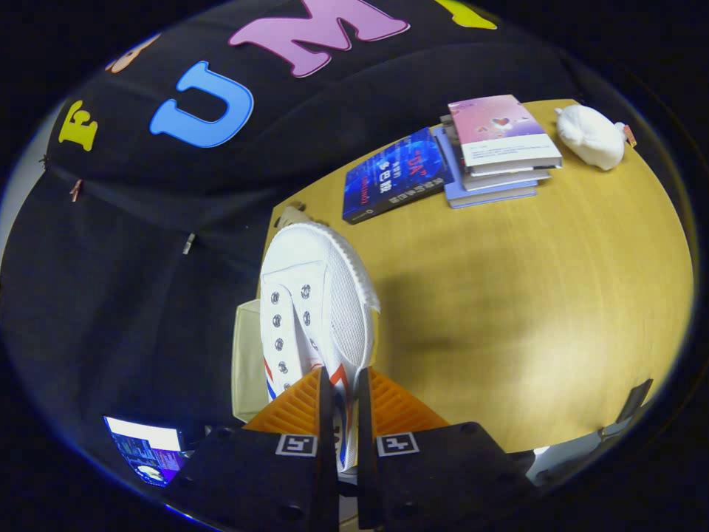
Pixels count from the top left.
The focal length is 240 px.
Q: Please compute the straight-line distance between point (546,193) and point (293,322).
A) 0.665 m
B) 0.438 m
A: B
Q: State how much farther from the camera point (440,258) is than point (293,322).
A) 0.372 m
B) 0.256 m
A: B
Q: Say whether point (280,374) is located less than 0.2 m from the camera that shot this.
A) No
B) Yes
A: B
